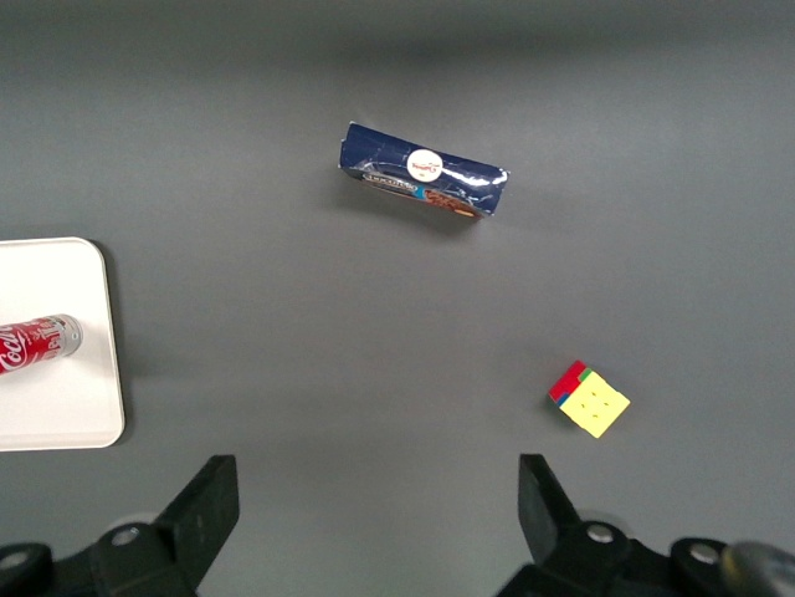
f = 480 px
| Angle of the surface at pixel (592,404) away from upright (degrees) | 88 |
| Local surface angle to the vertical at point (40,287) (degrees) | 89 |
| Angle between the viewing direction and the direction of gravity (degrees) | 7 |
